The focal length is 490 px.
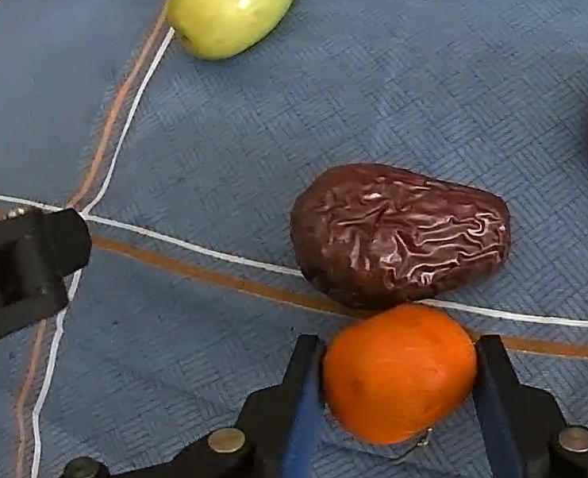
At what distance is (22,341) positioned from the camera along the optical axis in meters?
0.17

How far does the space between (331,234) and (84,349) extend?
0.341ft

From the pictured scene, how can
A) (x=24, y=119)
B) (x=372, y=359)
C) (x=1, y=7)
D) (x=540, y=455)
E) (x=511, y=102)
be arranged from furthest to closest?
(x=1, y=7) → (x=24, y=119) → (x=511, y=102) → (x=372, y=359) → (x=540, y=455)

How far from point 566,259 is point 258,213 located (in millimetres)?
93

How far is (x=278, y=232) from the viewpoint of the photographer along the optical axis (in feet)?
0.48

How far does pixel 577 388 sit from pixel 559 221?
4.8 cm

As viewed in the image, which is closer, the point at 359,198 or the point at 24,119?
the point at 359,198

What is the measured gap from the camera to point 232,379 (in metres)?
0.14

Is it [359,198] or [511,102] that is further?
[511,102]

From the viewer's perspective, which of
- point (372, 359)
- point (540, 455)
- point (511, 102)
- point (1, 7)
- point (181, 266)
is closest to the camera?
point (540, 455)

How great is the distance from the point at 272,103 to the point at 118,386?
0.11 meters

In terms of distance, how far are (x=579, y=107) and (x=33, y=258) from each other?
0.498ft

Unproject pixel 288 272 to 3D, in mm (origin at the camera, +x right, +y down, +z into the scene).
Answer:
(-2, 10, 143)

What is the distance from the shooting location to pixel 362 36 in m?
0.16

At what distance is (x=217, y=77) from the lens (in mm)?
174

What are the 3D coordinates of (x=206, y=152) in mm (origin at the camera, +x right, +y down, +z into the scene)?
(-31, -30, 165)

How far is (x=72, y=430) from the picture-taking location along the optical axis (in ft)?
0.50

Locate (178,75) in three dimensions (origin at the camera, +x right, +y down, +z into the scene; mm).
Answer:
(-47, -63, 181)

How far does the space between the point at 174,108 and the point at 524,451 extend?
16.0cm

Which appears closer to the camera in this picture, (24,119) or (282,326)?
(282,326)

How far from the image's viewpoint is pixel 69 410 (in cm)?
15.4

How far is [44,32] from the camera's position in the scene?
22.9 centimetres

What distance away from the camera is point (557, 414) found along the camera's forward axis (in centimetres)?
7.8
